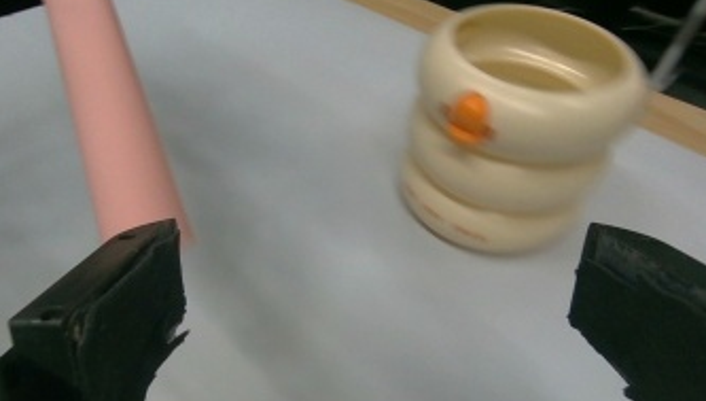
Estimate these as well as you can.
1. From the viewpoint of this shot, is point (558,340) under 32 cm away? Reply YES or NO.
YES
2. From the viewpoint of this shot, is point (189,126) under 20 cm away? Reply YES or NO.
NO
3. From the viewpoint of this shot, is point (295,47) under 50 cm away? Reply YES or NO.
YES
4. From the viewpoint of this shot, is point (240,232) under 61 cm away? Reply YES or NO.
YES
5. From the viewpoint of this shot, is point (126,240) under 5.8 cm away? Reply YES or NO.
NO
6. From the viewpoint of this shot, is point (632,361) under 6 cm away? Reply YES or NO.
NO
